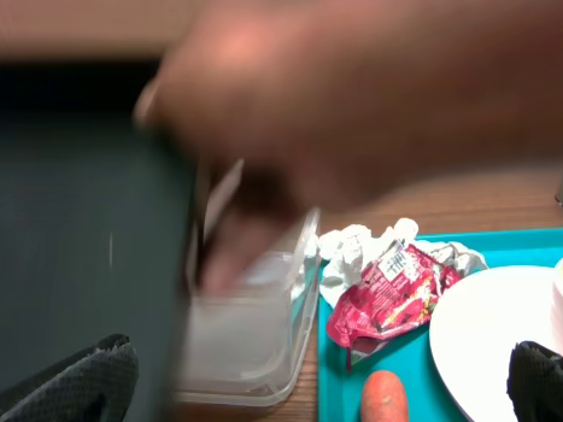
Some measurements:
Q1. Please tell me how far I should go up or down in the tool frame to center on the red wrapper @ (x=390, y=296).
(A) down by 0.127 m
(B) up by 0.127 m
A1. A

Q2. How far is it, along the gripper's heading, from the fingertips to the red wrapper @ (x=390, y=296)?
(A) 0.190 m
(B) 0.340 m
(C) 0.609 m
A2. A

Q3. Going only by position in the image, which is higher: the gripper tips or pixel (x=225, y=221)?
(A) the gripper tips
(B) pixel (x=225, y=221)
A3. B

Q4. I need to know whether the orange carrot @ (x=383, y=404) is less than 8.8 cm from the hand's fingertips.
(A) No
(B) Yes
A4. A

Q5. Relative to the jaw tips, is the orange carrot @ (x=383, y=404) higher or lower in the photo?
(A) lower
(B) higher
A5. A

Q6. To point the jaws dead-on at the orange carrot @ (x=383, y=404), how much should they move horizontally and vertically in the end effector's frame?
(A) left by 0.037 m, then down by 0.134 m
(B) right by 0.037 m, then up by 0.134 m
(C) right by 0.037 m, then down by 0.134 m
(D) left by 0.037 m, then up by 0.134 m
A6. C

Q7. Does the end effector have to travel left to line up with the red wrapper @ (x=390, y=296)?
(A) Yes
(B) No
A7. B

